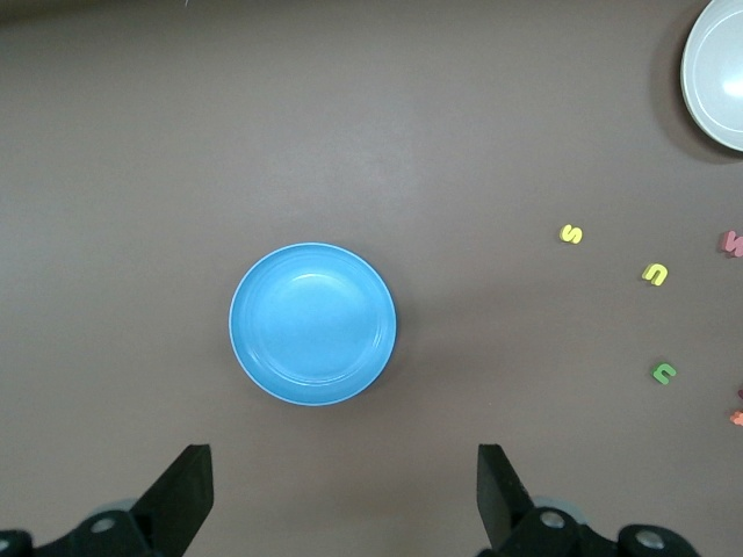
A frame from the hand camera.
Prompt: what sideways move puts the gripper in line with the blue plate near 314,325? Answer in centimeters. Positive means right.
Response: -6.5

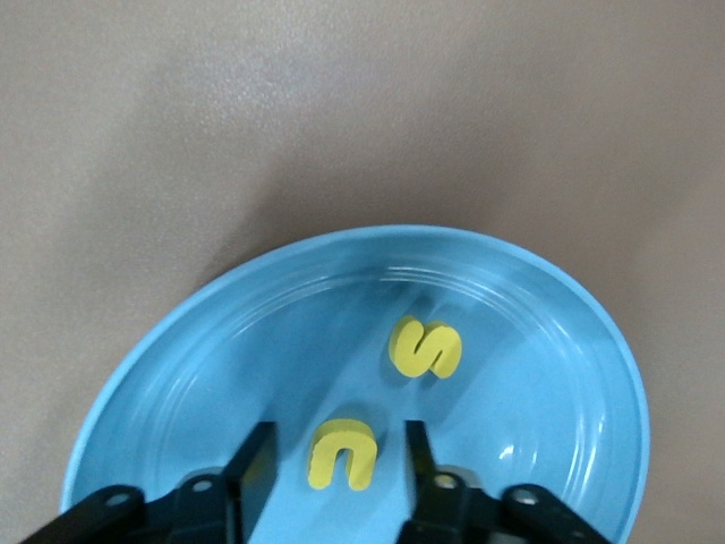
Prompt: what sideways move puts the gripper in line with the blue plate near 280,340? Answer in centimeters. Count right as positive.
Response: -1.8

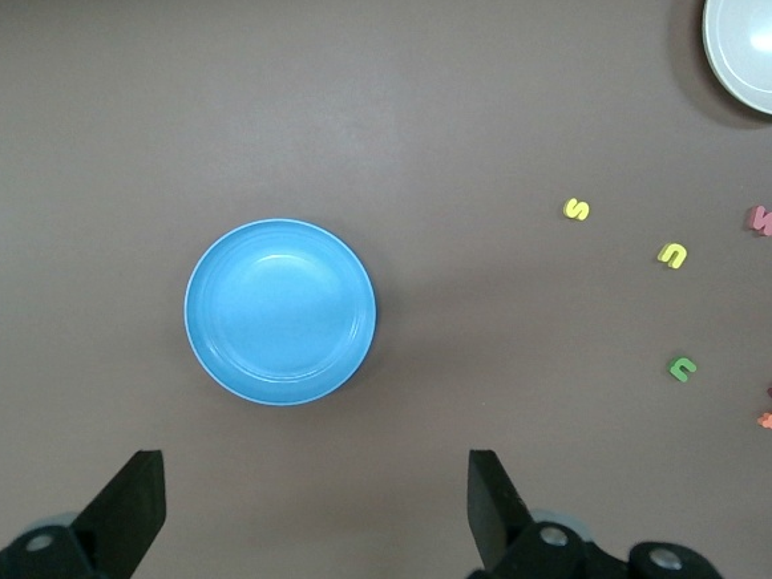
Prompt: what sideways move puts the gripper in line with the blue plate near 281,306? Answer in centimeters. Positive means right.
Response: -6.5

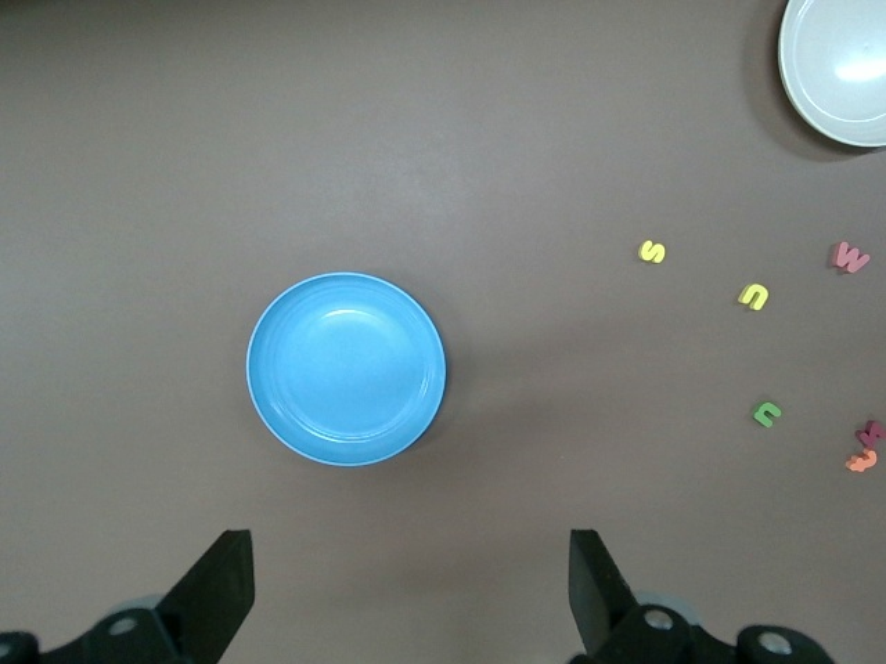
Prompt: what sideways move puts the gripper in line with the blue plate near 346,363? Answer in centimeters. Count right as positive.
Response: -9.3

